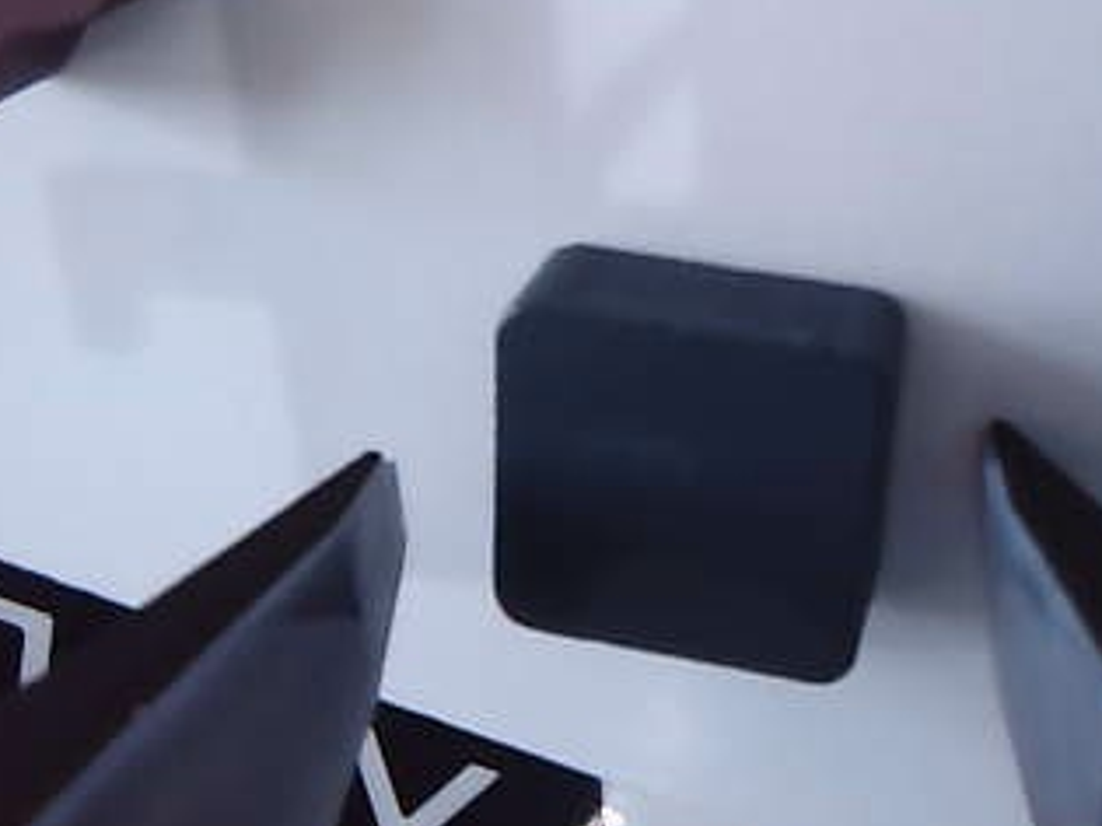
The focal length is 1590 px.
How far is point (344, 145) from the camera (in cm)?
13.8
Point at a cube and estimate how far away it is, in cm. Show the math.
Pixel: (694, 414)
Opposite edges: (497, 432), (884, 491)
Size in pixels = sqrt((884 - 497)^2 + (491 - 432)^2) = 391 px
True size: about 3.1 cm
Distance from the camera = focal length * true size / size in pixels = 1590 * 3.1 / 391 = 12.6 cm
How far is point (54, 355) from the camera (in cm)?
15.2
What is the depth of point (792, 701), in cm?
15.4
